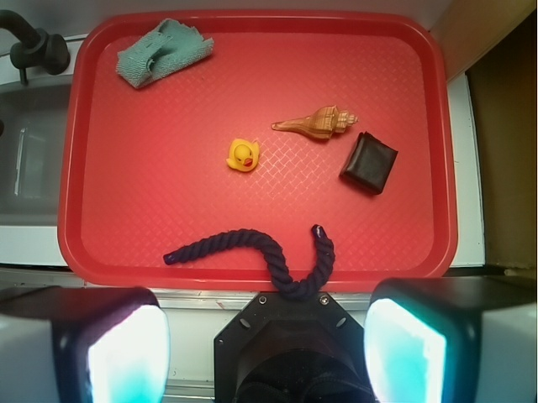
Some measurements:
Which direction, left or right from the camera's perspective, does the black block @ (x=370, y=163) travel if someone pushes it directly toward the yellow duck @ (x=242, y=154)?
left
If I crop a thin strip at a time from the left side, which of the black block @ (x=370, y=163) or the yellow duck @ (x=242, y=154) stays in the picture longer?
the black block
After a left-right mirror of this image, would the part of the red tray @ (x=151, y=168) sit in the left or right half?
right
